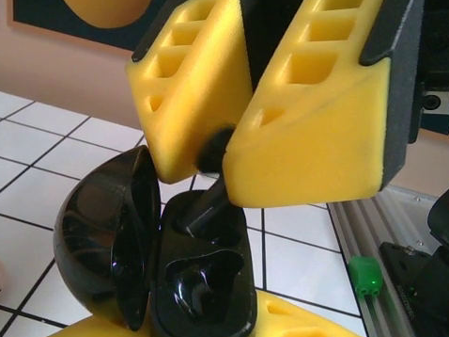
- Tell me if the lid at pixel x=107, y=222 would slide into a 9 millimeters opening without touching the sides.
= No
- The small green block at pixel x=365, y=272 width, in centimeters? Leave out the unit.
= 3.6
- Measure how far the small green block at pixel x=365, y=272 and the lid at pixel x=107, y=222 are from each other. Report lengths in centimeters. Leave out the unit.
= 41.9
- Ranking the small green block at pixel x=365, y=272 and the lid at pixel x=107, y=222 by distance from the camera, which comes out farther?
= small green block
